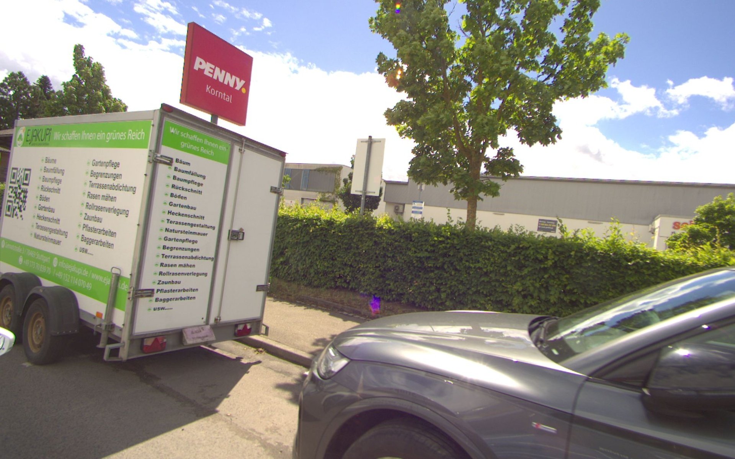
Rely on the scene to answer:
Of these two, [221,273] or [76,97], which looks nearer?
[221,273]

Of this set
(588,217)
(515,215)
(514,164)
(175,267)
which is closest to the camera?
(175,267)

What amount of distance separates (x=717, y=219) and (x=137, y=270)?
2433 cm

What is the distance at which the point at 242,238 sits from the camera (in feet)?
12.9

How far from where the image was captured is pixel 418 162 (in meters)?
7.44

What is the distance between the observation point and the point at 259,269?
13.7 ft

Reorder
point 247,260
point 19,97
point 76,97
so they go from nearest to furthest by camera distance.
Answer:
point 247,260
point 76,97
point 19,97

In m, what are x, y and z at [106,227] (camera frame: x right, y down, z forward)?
(-2.32, -0.11, 3.33)

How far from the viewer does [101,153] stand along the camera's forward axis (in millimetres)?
3476

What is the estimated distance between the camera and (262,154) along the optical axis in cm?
403

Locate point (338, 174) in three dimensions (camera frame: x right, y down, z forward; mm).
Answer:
(-4208, -8519, 51515)

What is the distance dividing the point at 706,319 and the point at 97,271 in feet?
13.4

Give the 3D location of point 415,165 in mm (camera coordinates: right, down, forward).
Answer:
(939, -1469, 7691)

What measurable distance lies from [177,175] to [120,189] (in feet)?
1.63

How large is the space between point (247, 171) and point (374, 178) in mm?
4544

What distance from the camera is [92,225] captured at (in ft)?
11.3

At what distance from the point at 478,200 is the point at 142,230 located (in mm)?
5489

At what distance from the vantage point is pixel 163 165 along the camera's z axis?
3.15m

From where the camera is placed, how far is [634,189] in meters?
34.2

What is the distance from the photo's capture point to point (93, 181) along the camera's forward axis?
3.49 metres

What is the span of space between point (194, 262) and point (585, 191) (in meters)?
39.9

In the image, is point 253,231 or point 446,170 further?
point 446,170

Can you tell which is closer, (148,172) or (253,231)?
(148,172)
